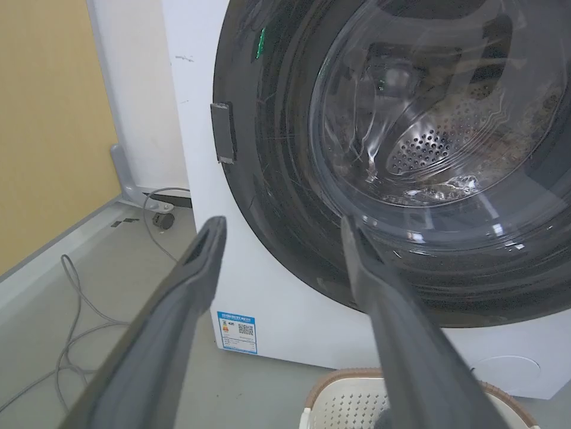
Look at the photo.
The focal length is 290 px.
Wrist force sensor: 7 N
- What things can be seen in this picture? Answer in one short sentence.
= There is a white front-loading washing machine with a dark round door, a blue and white sticker, a white basket with a brown rim, a grey cable, a wood-coloured panel and two gripper fingers.
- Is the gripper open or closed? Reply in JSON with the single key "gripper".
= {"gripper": "open"}
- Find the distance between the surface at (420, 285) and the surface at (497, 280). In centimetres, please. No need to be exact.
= 9
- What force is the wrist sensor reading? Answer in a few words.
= 7 N
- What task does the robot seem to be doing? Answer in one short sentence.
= It seems to be doing a laundry task, though the exact step isn't clear.
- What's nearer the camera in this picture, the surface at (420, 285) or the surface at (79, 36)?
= surface at (420, 285)
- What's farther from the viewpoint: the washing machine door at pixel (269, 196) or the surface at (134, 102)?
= surface at (134, 102)
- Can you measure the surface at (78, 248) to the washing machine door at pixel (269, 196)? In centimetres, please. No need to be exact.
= 84
